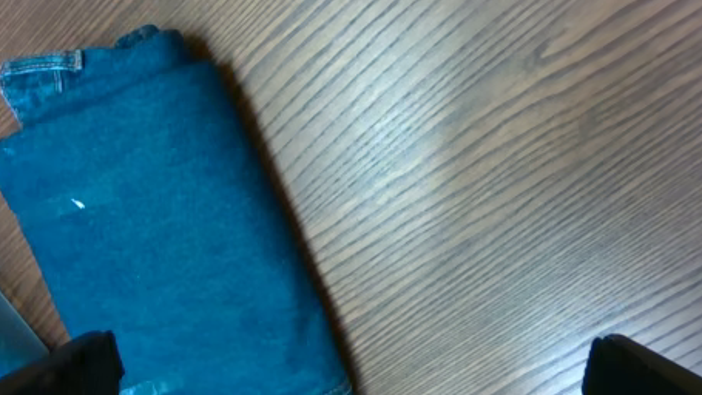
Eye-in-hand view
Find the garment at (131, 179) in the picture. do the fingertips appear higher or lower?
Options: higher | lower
lower

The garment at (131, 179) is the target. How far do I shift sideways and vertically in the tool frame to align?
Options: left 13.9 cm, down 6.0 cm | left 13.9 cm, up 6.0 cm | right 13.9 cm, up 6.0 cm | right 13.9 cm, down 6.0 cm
left 13.9 cm, down 6.0 cm

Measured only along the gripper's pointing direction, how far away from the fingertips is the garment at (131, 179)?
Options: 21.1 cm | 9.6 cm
21.1 cm

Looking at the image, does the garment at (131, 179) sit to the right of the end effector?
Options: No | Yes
No

